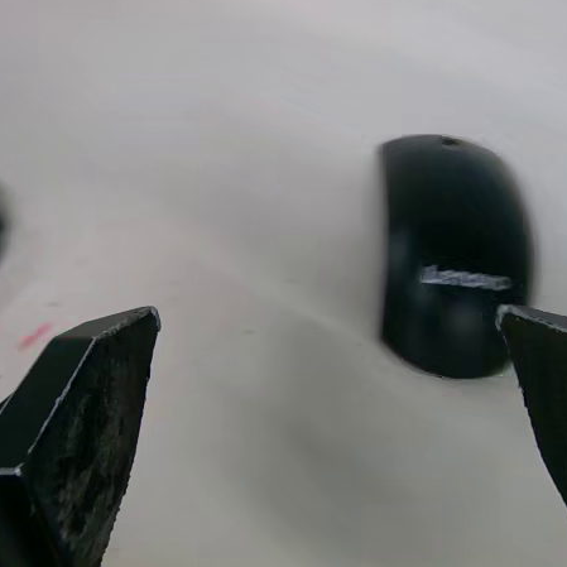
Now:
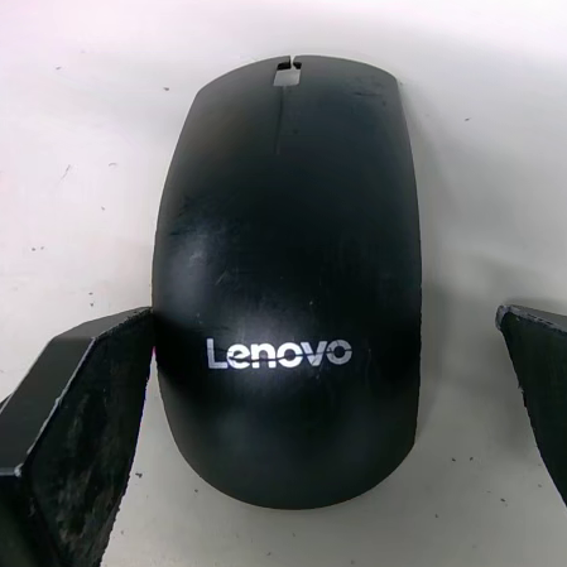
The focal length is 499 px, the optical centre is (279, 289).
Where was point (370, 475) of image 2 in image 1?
[498, 366]
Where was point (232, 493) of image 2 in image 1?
[421, 360]
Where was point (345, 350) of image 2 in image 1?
[496, 289]
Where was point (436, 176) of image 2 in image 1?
[531, 222]
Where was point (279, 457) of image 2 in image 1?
[456, 339]
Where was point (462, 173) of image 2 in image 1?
[547, 224]
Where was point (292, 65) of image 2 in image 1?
[453, 141]
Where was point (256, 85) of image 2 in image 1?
[436, 148]
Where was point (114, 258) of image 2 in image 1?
[328, 232]
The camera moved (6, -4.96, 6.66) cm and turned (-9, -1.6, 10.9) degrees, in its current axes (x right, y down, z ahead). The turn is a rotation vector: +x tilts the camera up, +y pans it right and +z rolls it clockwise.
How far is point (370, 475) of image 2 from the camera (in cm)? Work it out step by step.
In image 1: (498, 366)
Lens distortion: small
Corrected for the turn = (498, 366) rotated by (9, 1.6, -10.9) degrees = (517, 244)
Disparity in y = 244 - 475 = -231 px
Pixels from centre = 244 - 289 = -45 px
Depth = (focal length * move down - pixels from centre * move ahead) / disparity = (499 * (-4.96) - (-45) * 6.66) / (-231) = (-2475.04 - (-299.7)) / (-231) = -2175.34 / (-231) = 9.4 cm
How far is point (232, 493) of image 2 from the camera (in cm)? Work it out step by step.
In image 1: (421, 360)
Lens distortion: small
Corrected for the turn = (421, 360) rotated by (9, 1.6, -10.9) degrees = (439, 252)
Disparity in y = 252 - 493 = -241 px
Pixels from centre = 252 - 289 = -37 px
Depth = (focal length * move down - pixels from centre * move ahead) / disparity = (499 * (-4.96) - (-37) * 6.66) / (-241) = (-2475.04 - (-246.42)) / (-241) = -2228.62 / (-241) = 9.2 cm
